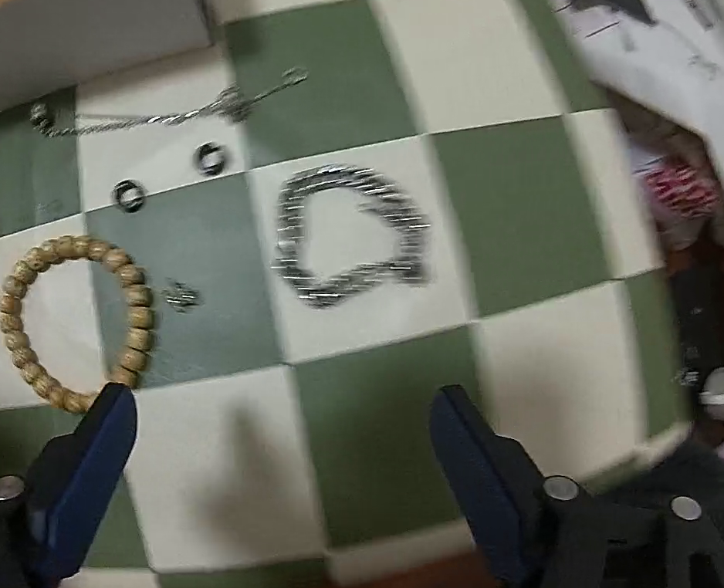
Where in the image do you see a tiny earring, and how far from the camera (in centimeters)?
(182, 294), 18.3 centimeters

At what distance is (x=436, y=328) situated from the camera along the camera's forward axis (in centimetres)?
19.1

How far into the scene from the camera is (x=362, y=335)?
0.617ft

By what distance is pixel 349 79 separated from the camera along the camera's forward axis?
0.20 meters

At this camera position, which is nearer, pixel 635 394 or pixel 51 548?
pixel 51 548

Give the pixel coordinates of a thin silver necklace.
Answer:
(163, 116)

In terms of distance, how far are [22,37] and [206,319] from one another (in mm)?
146

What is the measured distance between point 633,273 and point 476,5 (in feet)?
0.50

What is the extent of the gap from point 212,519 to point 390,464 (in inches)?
3.02

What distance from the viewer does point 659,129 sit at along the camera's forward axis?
495 millimetres

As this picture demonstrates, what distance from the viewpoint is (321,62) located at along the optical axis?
0.649ft

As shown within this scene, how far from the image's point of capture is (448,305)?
0.19 meters

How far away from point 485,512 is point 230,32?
0.22 m

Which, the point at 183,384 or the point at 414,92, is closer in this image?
the point at 183,384

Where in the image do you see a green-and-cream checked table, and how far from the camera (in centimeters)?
[518,143], 20.2 centimeters

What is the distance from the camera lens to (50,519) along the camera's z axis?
0.06m

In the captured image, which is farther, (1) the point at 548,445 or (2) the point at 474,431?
(1) the point at 548,445

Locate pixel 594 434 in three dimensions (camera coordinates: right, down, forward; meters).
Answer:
(0.108, 0.064, 0.193)

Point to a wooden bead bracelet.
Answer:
[78,313]

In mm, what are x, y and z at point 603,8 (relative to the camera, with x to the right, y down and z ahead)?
(346, -368, 498)

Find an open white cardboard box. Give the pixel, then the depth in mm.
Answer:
[55,12], 134 mm

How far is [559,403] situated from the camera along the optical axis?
193mm

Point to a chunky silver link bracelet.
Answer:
[356, 236]
